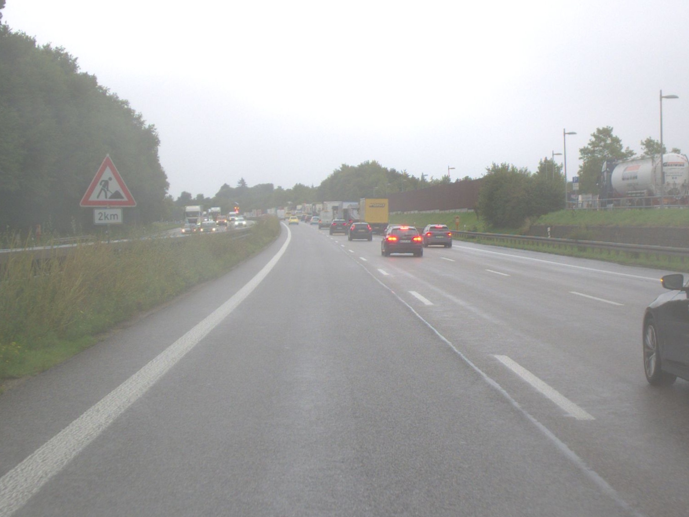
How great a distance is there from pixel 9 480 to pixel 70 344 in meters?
9.94

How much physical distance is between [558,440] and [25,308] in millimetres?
9557

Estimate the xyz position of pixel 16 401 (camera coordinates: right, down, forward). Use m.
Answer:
(-2.80, 1.21, 13.34)

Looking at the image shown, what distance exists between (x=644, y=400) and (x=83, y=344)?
8.35m

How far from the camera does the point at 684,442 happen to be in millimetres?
11213

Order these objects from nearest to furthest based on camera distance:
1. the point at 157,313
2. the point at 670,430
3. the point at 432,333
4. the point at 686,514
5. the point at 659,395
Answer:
the point at 686,514 → the point at 670,430 → the point at 659,395 → the point at 432,333 → the point at 157,313

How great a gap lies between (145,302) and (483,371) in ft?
34.5

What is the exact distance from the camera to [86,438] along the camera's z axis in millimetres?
11157

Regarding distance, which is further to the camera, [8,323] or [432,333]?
[432,333]

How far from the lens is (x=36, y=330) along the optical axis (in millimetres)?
18562

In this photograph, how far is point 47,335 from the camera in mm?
18295

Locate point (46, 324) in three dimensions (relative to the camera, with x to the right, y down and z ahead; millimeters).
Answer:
(-3640, 805, 19140)

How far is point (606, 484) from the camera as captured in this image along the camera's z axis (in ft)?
30.5

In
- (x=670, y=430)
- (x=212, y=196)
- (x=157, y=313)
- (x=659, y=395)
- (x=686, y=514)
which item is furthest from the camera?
(x=212, y=196)

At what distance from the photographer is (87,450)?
10.5 m

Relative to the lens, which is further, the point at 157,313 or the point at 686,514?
the point at 157,313

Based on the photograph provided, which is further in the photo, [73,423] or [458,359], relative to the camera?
[458,359]

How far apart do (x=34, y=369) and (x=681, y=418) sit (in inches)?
272

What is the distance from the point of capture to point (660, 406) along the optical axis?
1343 cm

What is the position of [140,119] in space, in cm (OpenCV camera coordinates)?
(-418, -284, 3208)

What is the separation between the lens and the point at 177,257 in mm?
34789

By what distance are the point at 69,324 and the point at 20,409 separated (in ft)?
23.3

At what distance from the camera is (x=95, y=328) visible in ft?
67.9
